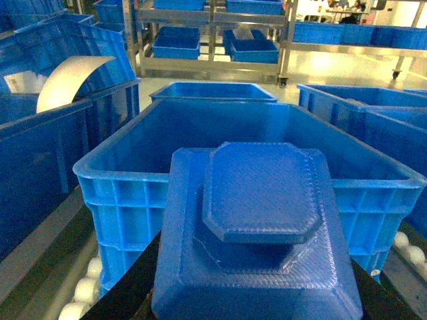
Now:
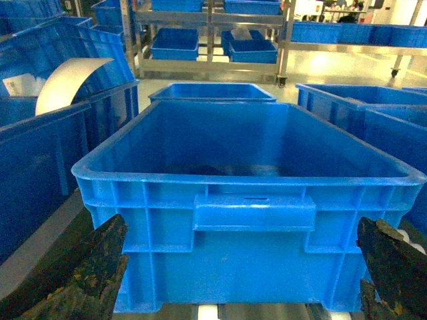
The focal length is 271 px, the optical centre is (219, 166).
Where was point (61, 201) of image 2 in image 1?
[61, 198]
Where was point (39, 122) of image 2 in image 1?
[40, 120]
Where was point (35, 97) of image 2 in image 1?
[36, 95]
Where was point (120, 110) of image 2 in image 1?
[121, 108]
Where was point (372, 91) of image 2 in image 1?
[373, 93]
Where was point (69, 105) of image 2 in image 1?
[70, 102]
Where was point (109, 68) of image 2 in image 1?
[111, 66]
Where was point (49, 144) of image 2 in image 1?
[50, 142]
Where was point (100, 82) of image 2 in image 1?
[101, 80]
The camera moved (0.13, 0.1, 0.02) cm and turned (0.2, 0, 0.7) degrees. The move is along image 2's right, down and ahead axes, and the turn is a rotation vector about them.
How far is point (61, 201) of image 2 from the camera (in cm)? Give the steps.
Match in image 1: (61, 198)
Lens distortion: small
Without the rotation = (61, 198) rotated by (-0.2, 0, -0.7) degrees = (61, 201)
Shift in x = 61 - 61 = 0 px, too small to triangulate
Depth by eye: about 49.2 cm
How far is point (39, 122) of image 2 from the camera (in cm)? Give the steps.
Match in image 1: (40, 120)
Lens distortion: small
Without the rotation = (40, 120) rotated by (-0.2, 0, -0.7) degrees = (40, 123)
Shift in x = 40 - 39 = 1 px, too small to triangulate
Depth by eye: about 41.2 cm
